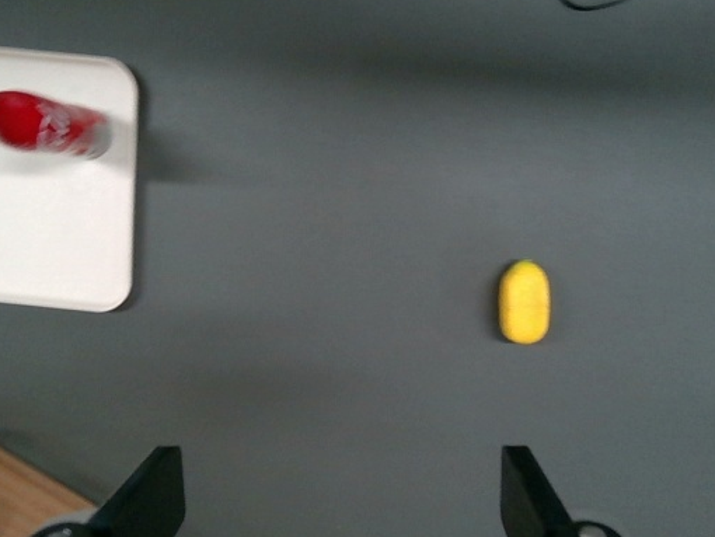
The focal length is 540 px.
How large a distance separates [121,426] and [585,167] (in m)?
0.590

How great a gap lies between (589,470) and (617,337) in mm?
159

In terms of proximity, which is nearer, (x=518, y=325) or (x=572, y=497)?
(x=518, y=325)

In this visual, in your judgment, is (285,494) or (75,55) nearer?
(75,55)

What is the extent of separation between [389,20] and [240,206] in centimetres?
24.7

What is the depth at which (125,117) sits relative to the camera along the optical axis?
57.2 cm

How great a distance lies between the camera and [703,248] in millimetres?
572

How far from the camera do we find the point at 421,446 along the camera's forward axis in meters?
0.612

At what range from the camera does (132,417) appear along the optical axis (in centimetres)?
61.8

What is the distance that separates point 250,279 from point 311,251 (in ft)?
0.245

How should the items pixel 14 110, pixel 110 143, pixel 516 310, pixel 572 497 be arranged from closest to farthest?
pixel 14 110, pixel 516 310, pixel 110 143, pixel 572 497

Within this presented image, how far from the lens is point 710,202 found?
1.856 ft

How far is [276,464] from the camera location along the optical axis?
0.620m

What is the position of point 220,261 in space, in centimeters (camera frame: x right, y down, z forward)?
(-14.8, -0.8, 59.1)

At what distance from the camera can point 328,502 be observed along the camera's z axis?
2.050ft

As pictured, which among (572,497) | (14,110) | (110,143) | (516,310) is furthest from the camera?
(572,497)

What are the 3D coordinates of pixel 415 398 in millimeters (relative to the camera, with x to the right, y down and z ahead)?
(65, 146, 604)

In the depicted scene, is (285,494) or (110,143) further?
(285,494)

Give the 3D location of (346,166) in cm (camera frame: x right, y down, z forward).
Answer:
(-1.1, -10.8, 57.3)

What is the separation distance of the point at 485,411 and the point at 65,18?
2.016 feet

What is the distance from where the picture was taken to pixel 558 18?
1.792 ft

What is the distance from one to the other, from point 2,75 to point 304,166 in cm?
33.1

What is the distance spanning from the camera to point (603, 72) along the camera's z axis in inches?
21.72
